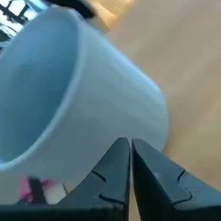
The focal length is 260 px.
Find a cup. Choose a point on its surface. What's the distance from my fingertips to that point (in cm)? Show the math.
Where the fingertips would meet: at (136, 148), depth ≈ 10.9 cm
Cup: at (70, 99), depth ≈ 9.9 cm
Ahead = object depth − fingertip depth = 9.9 − 10.9 = -1.0 cm
Right of the fingertips ≈ -2.6 cm
Down from the fingertips ≈ -2.1 cm
Total distance = √(ahead² + right² + down²) = √((-1.0)² + (-2.6)² + (-2.1)²) = 3.5 cm
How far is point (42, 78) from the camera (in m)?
0.167
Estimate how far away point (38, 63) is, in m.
0.163
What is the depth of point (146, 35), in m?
0.217
